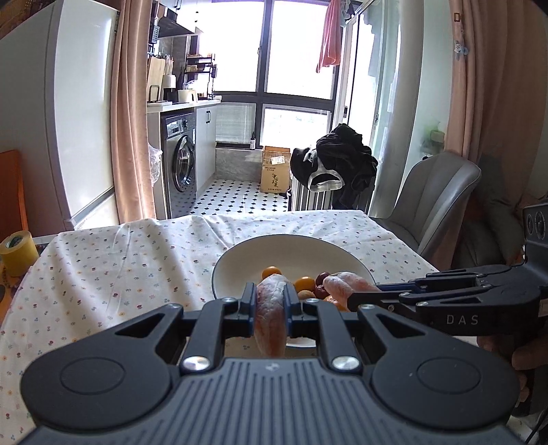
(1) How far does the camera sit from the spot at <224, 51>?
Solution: Roughly 228.9 cm
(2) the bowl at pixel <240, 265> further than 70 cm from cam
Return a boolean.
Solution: False
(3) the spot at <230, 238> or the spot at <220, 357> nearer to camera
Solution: The spot at <220, 357>
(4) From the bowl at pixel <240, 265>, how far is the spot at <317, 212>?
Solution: Roughly 29.0 cm
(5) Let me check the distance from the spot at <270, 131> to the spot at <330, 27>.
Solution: Roughly 138.6 cm
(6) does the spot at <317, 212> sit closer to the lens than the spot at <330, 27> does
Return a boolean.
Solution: True
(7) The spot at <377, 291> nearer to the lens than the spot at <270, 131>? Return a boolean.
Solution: True
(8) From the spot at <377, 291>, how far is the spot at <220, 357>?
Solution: Roughly 15.6 cm
